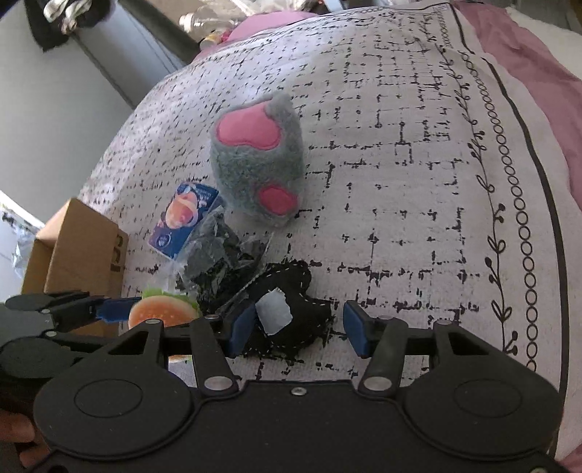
Question: How far from the camera would you say the white label located at 274,311 is (inches)?
Answer: about 6.1 inches

Question: How far does pixel 399,345 lie from the point of view of this shot (inches)?
Answer: about 2.9 inches

Question: Depth estimate for pixel 262,286, please. Give it in inches.
Answer: about 6.4 inches

